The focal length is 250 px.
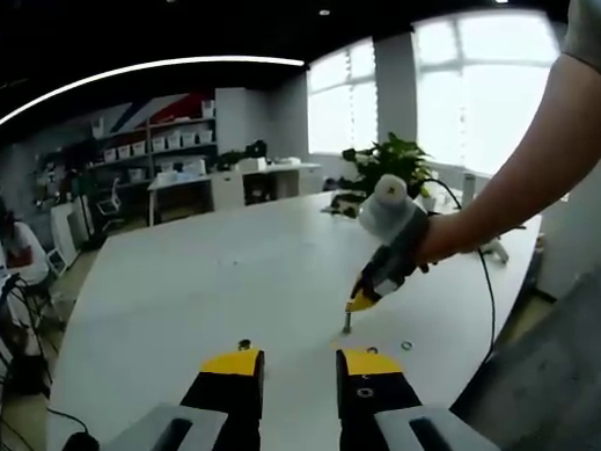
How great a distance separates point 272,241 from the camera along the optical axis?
78.2cm

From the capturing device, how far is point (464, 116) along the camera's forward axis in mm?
1951

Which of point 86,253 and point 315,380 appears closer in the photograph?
point 315,380

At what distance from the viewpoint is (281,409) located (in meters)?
0.245

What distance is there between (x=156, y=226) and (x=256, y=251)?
0.609 m

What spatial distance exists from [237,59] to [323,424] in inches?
189.50

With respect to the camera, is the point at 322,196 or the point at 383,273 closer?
the point at 383,273

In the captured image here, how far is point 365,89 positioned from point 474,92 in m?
1.672

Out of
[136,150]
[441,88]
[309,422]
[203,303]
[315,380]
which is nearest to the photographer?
[309,422]

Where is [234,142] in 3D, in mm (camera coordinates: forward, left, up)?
(5218, 1485, 1915)

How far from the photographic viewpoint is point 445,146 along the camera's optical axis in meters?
2.261

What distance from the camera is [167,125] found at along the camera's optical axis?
443.5 cm

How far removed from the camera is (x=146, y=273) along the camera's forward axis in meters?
0.586

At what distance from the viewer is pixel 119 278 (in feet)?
1.800

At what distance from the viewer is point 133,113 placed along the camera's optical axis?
4.086 m

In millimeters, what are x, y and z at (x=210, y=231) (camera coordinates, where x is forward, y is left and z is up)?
(904, 349, -19)

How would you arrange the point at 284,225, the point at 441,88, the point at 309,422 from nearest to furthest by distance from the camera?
the point at 309,422 → the point at 284,225 → the point at 441,88

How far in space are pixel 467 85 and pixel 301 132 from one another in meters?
3.301

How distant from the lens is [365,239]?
790 mm

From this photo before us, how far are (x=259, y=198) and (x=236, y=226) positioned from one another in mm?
3183

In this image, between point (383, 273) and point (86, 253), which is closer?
point (383, 273)

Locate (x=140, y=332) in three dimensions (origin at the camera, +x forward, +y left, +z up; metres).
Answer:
(0.365, 0.309, -0.199)

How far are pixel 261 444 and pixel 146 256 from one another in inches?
27.31
